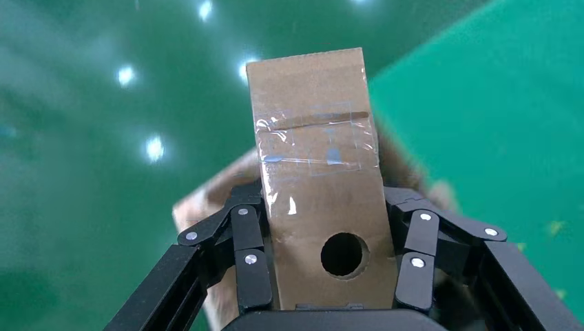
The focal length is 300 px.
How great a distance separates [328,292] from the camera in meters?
0.126
